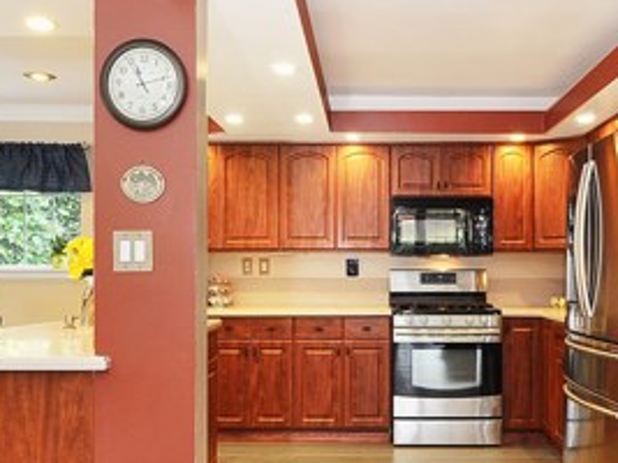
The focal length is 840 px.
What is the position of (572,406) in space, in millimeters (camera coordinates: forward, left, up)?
(4245, -1296, -863)

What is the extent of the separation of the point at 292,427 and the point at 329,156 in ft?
6.50

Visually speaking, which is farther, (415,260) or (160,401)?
(415,260)

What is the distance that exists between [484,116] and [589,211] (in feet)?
7.04

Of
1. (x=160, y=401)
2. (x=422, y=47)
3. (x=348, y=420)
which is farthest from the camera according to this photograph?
(x=348, y=420)

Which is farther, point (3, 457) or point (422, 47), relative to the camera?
point (422, 47)

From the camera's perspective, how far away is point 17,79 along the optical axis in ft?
17.7

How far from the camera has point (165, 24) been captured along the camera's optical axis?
266cm

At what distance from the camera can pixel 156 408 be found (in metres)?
2.63

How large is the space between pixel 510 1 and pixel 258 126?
7.22ft

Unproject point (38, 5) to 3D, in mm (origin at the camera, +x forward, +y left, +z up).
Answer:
(2956, 966, 803)

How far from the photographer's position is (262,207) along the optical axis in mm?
6287

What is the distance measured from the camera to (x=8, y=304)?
6.27m

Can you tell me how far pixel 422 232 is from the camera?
6.27m

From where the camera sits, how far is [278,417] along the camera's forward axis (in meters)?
5.87

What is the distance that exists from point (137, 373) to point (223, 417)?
331cm

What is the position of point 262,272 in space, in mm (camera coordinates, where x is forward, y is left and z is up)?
(6626, 371, -318)

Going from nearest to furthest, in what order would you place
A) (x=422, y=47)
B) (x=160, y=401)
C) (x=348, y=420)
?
(x=160, y=401), (x=422, y=47), (x=348, y=420)

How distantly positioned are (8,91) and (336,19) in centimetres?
282

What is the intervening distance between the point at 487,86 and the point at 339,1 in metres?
2.15

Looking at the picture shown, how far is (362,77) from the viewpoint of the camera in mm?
5358

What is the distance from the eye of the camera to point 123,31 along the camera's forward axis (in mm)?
2655

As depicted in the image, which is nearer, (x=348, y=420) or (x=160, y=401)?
(x=160, y=401)
